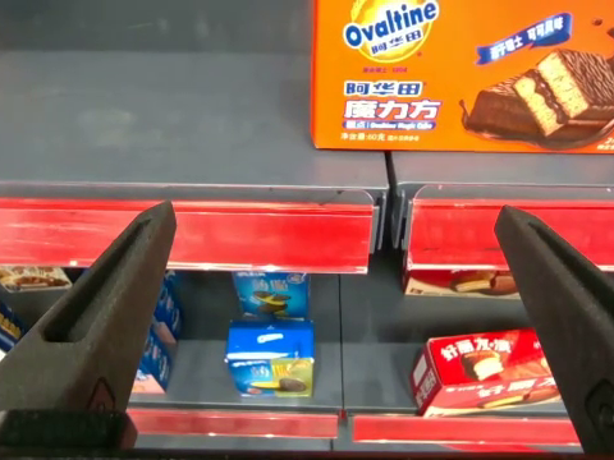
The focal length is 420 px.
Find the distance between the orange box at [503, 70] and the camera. 19.6 cm
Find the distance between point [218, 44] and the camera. 31.4 cm
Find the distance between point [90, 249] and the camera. 23.4 cm
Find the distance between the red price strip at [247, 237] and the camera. 22.8 cm
